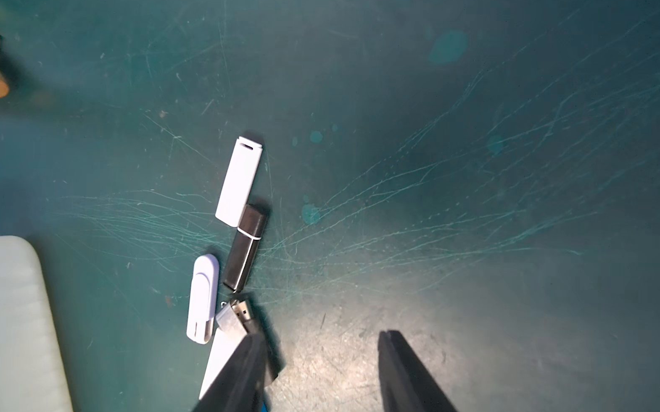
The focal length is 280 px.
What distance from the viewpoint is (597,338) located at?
14.1cm

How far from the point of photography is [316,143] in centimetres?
18.1

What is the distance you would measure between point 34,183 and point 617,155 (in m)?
0.470

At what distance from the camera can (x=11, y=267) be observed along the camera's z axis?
250 mm

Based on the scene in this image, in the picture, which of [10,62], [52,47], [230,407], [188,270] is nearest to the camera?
[230,407]

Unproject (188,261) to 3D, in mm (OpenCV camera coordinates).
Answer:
(-111, 40, 217)

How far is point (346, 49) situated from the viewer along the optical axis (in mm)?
174

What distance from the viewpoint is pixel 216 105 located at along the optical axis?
205 mm

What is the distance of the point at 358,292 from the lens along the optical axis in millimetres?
175

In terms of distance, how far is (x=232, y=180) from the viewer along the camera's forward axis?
19.6 centimetres

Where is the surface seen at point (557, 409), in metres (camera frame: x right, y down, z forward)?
(0.109, 0.091, 0.146)

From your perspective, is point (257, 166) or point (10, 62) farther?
point (10, 62)

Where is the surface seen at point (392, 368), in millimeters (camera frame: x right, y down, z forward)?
(16, 40, 78)

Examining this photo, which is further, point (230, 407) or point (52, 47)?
point (52, 47)

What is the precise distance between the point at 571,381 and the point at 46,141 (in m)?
0.450

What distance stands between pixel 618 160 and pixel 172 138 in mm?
274

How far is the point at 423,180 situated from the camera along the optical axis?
0.532 feet

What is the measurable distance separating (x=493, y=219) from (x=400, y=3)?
124mm

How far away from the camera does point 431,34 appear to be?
0.158m

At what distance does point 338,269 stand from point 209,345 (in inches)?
4.67

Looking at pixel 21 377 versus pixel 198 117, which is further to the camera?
pixel 21 377

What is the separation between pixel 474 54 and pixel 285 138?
0.386 feet

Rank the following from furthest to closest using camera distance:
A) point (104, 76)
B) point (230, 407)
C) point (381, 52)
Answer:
point (104, 76) → point (381, 52) → point (230, 407)
